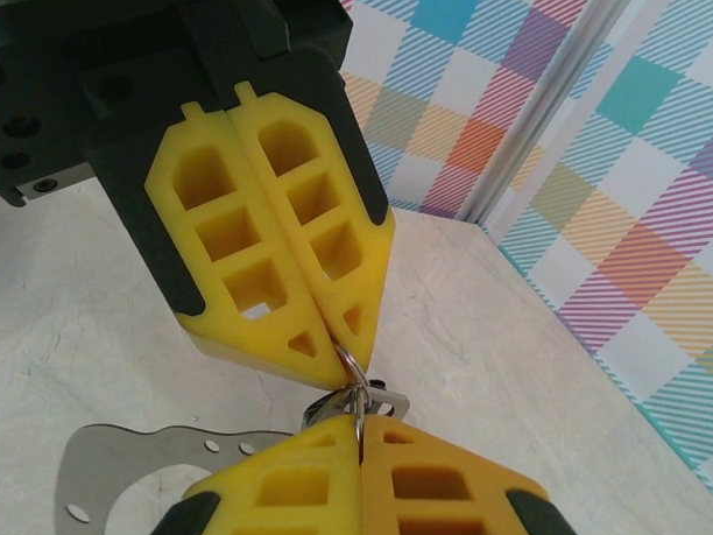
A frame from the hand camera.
Which is farther out, the spot at <163, 359> or the spot at <437, 466>?

spot at <163, 359>

Given 300 millimetres, is the spot at <128, 261> nearer the camera than that?

no

Report the depth value at the spot at <149, 323>. (Unit: millimetres) Roughly is fine.

369

How do the spot at <50, 275> and the spot at <305, 512> compare, which is closer to the camera?

spot at <305, 512>

